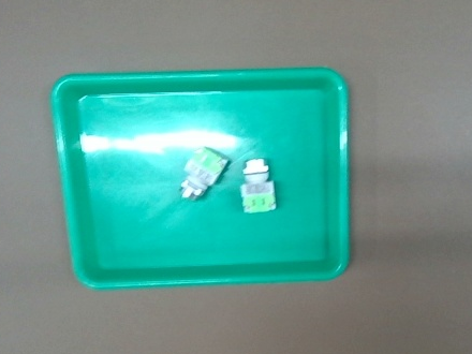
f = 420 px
Side to side, the width of the green tray near [202, 82] is about 34cm.
